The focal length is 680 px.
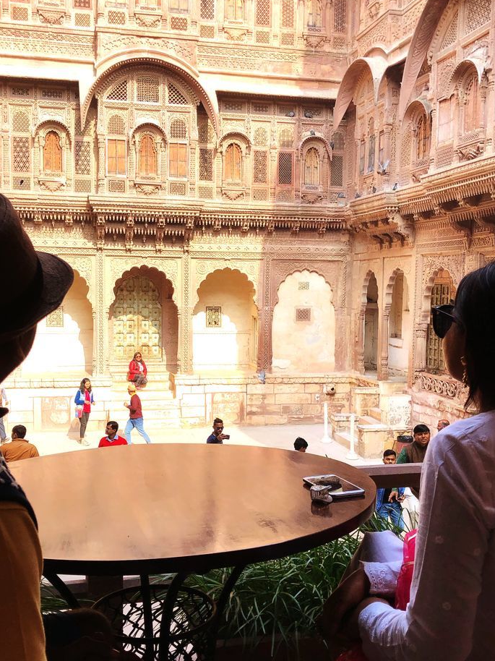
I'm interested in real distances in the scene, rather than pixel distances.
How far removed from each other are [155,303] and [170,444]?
15.7 meters

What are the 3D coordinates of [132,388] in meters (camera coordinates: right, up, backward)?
(-2.12, -1.08, -12.50)

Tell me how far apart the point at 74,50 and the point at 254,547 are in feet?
53.8

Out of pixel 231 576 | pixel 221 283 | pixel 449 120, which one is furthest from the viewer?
pixel 221 283

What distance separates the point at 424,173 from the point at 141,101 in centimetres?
702

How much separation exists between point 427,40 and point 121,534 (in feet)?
43.6

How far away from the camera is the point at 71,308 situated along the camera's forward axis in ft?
59.0

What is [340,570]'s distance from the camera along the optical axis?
300 centimetres

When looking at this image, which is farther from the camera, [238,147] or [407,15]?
[238,147]

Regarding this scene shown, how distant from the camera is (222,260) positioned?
17355mm

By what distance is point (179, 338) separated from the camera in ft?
55.4

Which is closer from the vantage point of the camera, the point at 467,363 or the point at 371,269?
the point at 467,363

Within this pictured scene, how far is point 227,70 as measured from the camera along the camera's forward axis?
16820 millimetres

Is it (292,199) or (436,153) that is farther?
(292,199)

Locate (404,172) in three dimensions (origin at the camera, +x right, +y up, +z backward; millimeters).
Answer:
(3310, 3323, -14585)

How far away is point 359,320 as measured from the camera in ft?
58.4

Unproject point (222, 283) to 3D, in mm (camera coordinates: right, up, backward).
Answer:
(-704, 1286, -19023)

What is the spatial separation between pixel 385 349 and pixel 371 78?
246 inches

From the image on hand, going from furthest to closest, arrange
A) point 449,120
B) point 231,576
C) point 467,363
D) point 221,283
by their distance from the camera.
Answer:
point 221,283, point 449,120, point 231,576, point 467,363

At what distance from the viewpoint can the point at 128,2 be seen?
16.1m

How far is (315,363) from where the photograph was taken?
59.1ft

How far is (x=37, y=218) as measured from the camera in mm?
15989

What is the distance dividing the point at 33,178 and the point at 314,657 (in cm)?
1523
